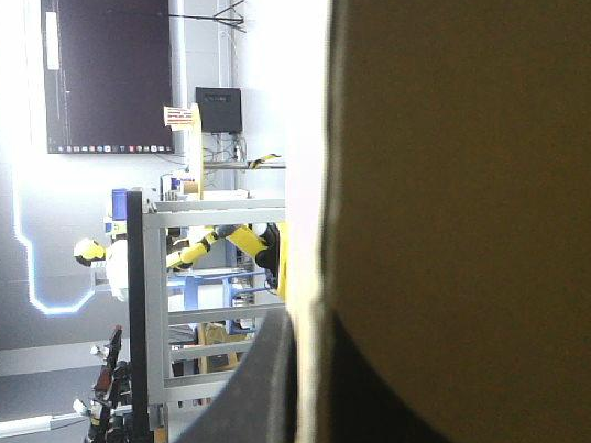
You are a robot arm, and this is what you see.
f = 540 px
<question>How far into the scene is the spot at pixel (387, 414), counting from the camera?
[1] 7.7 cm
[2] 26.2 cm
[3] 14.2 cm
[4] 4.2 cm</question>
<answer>1</answer>
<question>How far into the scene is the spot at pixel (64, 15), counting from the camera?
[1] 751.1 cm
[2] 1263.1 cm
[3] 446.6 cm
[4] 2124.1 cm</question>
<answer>3</answer>
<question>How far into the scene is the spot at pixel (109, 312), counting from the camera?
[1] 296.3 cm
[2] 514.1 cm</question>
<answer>2</answer>
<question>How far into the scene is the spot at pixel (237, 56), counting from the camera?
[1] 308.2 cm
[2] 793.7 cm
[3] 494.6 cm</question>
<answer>3</answer>
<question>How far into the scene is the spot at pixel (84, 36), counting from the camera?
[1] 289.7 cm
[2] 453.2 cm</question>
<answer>2</answer>
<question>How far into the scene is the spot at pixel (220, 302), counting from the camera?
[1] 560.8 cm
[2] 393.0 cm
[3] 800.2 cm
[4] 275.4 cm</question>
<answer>2</answer>
